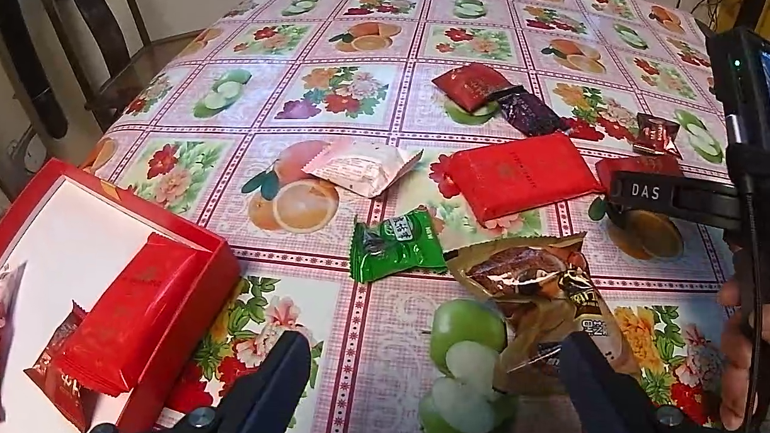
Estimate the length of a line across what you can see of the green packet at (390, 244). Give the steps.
True span ≈ 5.0 cm
Edges: (350, 250), (438, 238)
Span in the image = √((438 − 350)² + (250 − 238)²) = 89 px
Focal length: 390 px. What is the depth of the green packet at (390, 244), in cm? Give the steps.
Distance = focal length × true span / span in the image = 390 × 5.0 / 89 = 21.9 cm
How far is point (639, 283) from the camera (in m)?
0.221
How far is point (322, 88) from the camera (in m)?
0.336
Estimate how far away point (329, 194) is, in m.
0.254
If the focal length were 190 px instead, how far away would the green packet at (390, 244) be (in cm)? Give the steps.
Distance = focal length × true span / span in the image = 190 × 5.0 / 89 = 10.7 cm
